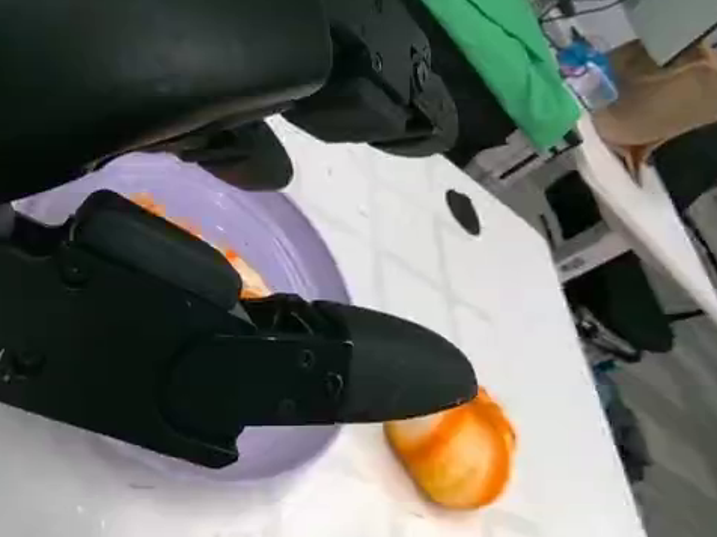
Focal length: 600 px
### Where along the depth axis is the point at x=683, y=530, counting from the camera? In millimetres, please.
2329 millimetres

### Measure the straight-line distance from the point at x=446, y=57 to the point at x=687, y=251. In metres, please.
0.780 metres

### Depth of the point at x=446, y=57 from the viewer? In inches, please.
30.2 inches

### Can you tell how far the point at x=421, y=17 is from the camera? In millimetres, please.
727 millimetres

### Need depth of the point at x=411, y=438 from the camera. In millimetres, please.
363 millimetres

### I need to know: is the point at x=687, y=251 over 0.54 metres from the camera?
Yes

